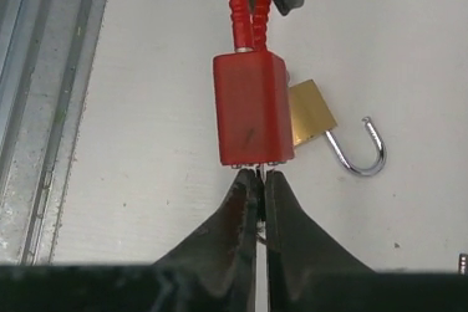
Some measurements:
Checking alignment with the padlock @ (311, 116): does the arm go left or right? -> right
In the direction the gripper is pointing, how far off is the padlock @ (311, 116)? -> around 5.6 in
